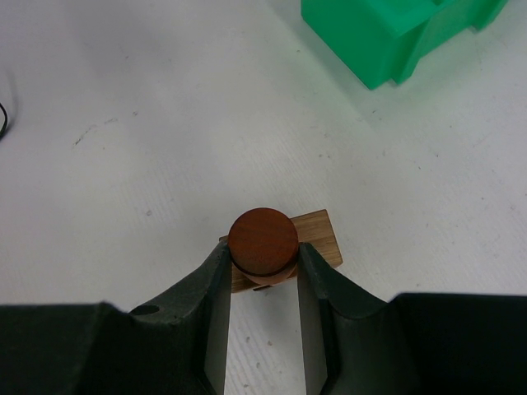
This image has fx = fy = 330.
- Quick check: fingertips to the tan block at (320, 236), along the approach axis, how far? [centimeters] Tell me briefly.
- Roughly 2.0 centimeters.
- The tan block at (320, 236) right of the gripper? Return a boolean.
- true
